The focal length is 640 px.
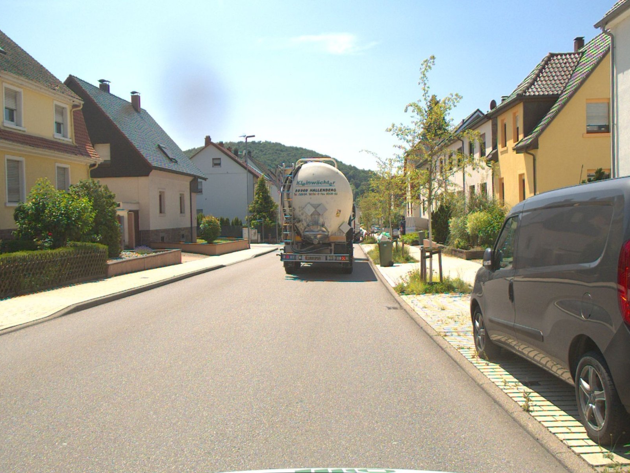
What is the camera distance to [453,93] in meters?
16.3

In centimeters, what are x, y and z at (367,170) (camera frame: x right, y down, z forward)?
(261, -316, 3183)

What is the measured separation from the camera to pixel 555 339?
527cm

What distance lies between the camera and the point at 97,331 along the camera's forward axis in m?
10.2

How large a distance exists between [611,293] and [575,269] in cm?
51

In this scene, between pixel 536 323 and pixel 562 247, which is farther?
pixel 536 323

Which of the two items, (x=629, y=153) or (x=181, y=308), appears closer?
(x=181, y=308)

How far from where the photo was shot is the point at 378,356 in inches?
315

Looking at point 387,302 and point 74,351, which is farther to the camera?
point 387,302

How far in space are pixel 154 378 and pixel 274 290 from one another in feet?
34.1

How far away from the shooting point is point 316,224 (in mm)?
20824

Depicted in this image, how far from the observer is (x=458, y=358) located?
7.82 metres

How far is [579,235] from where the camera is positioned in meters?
4.93

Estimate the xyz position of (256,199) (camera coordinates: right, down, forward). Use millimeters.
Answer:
(-6081, -3694, 66522)

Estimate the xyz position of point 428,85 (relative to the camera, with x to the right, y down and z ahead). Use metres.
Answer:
(2.87, -3.64, 16.07)

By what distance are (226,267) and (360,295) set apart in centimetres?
1265

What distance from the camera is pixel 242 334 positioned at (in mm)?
9769

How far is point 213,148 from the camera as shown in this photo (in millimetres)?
70887

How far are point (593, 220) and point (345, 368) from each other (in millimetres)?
3552

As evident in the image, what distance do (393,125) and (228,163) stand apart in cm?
5532

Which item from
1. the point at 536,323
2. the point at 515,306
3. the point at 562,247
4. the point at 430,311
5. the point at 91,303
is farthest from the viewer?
the point at 91,303

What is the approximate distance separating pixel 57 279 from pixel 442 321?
34.6ft

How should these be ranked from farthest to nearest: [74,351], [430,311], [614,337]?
[430,311] > [74,351] > [614,337]
